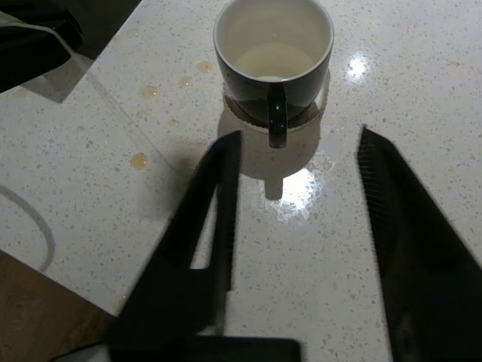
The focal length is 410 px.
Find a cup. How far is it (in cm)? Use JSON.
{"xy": [274, 32], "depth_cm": 34.9}
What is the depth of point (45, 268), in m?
0.338
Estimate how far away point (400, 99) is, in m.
0.383
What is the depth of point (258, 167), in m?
0.361
